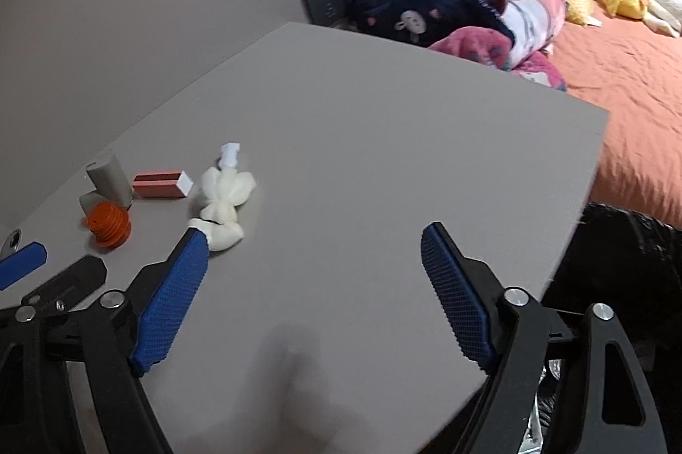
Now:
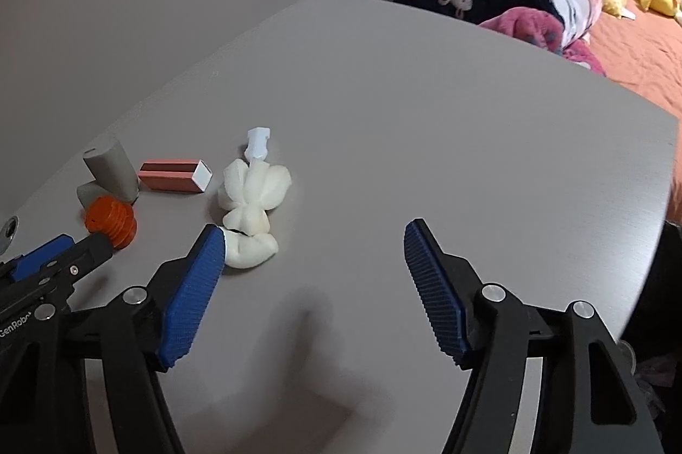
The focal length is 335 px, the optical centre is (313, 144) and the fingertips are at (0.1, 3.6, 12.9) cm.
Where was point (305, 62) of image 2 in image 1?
[272, 88]
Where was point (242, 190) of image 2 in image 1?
[215, 190]
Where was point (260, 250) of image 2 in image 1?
[229, 235]
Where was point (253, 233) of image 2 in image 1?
[223, 221]
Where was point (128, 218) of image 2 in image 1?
[124, 220]
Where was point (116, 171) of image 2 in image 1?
[113, 181]
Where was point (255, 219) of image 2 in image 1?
[225, 211]
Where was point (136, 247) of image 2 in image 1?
[128, 246]
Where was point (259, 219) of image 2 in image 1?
[228, 211]
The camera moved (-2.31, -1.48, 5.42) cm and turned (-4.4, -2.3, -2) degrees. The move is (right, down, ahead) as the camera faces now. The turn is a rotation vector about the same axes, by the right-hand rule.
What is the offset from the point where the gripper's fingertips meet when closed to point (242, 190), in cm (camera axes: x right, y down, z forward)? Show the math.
Match in image 1: (215, 190)
Lens distortion: small
Without the rotation = (215, 190) rotated by (4.4, 2.3, 2) degrees = (229, 161)
Disparity in y = 161 − 190 = -29 px
Pixels from centre = 161 − 144 = 17 px
Depth = (focal length × move down − pixels from centre × move ahead) / disparity = (335 × (-1.48) − 17 × 5.42) / (-29) = (-495.8 − 92.14) / (-29) = -587.94 / (-29) = 20.3 cm
Right of the camera = (x − centre x) × depth / focal length = (242 − 313) × 20.3 / 335 = -4.3 cm
Down from the camera = (y − centre y) × depth / focal length = (190 − 144) × 20.3 / 335 = 2.8 cm
From the fingertips = (right, down, depth) − fingertips = (-4.3, 2.8, 20.3) − (0.1, 3.6, 12.9) = (-4.4, -0.8, 7.4) cm
Between the fingers? no
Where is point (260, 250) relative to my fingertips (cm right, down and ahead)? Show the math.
Match in image 1: (229, 235)
Lens distortion: small
Without the rotation = (229, 235) rotated by (4.4, 2.3, 2) degrees = (242, 205)
Disparity in y = 205 − 250 = -45 px
Pixels from centre = 205 − 144 = 61 px
Depth = (focal length × move down − pixels from centre × move ahead) / disparity = (335 × (-1.48) − 61 × 5.42) / (-45) = (-495.8 − 330.62) / (-45) = -826.42 / (-45) = 18.4 cm
Right of the camera ≈ -3.0 cm
Down from the camera ≈ 6.1 cm
From the fingertips = (right, down, depth) − fingertips = (-3.0, 6.1, 18.4) − (0.1, 3.6, 12.9) = (-3.1, 2.5, 5.5) cm
Between the fingers? no
